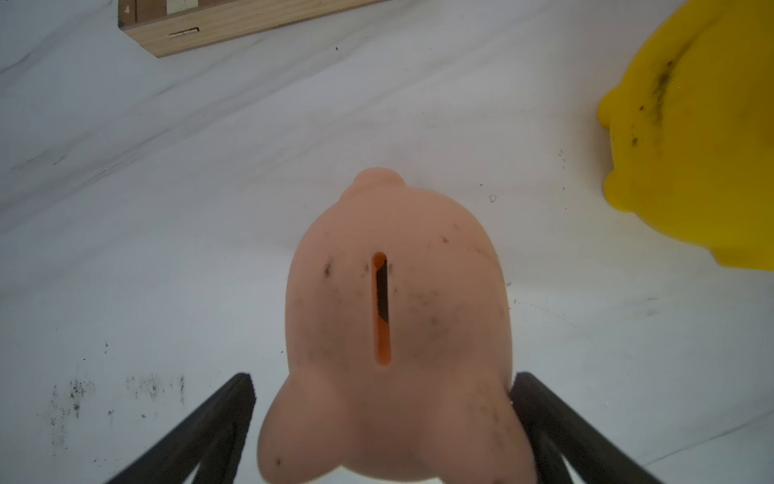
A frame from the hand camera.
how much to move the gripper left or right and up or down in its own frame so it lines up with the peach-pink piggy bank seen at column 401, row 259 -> Move the gripper 5 millimetres to the right and 46 millimetres up.
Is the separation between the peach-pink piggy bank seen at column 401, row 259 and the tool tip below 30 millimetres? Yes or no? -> no
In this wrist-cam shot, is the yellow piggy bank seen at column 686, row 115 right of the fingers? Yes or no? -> yes
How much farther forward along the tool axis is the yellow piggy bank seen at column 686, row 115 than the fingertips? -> Estimated 47 millimetres.
